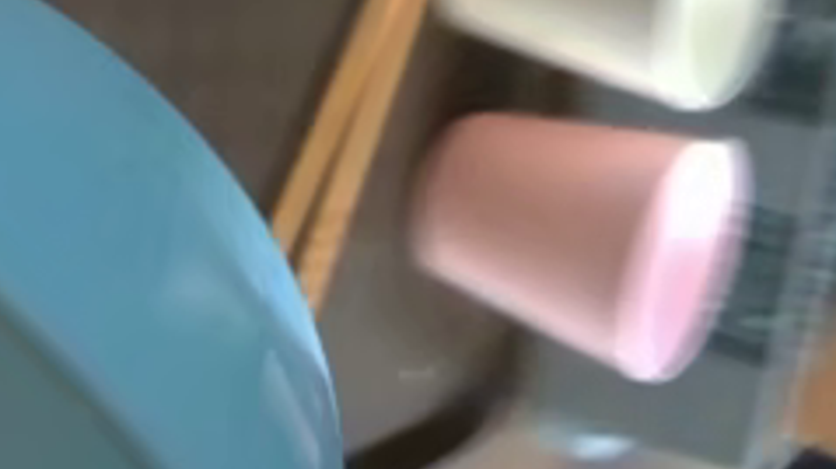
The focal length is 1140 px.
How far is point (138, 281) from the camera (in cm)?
7.0
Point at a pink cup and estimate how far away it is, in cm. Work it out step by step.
Position in the image: (575, 222)
Endpoints: (556, 336), (594, 126)
Span in pixels = √((594 − 556)² + (336 − 126)²) = 213 px
True span ≈ 6.5 cm
Depth = focal length × true span ÷ span in pixels = 1140 × 6.5 ÷ 213 = 34.8 cm
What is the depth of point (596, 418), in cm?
47.6
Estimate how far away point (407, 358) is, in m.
0.397
